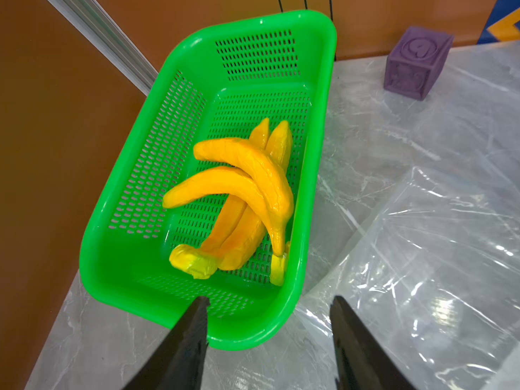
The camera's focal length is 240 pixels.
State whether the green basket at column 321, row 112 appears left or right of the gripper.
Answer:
right
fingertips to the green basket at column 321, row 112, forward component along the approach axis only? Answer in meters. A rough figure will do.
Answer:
0.19 meters
